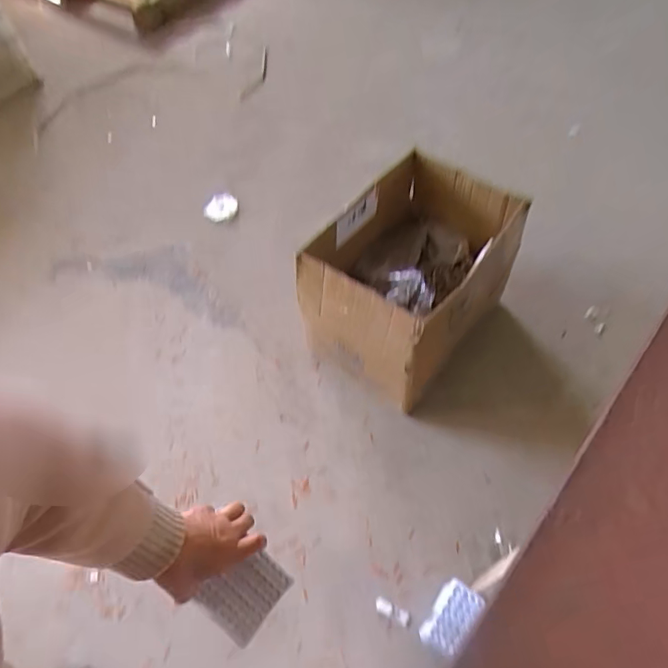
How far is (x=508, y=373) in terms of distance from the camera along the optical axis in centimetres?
113.0

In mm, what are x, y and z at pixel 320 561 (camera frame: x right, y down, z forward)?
(-25, 416, 956)

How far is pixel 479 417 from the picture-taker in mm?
1156

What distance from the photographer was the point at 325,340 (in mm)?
1069

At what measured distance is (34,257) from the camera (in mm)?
1469

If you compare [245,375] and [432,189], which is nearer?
[432,189]

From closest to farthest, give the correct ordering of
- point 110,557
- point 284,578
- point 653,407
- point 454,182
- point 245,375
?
point 653,407 → point 110,557 → point 284,578 → point 454,182 → point 245,375

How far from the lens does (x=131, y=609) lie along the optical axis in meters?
0.918

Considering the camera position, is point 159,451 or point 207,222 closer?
point 159,451

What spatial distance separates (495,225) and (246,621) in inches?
33.42

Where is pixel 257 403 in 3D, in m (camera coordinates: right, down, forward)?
(-0.166, 0.150, 1.126)

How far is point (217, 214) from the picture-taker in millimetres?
1436

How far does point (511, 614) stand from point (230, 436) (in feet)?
2.953

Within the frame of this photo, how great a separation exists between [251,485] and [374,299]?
1.466 feet

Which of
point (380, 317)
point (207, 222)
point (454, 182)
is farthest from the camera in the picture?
point (207, 222)

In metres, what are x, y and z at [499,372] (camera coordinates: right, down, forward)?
(0.361, 0.083, 1.136)

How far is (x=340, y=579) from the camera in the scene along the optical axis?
93.6 cm

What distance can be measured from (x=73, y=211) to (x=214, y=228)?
0.417 meters

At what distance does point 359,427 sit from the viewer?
1.050 metres

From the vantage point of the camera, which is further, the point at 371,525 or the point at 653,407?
the point at 371,525

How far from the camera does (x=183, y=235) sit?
1442mm

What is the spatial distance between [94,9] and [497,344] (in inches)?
81.93

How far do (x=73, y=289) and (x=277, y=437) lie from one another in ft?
2.397
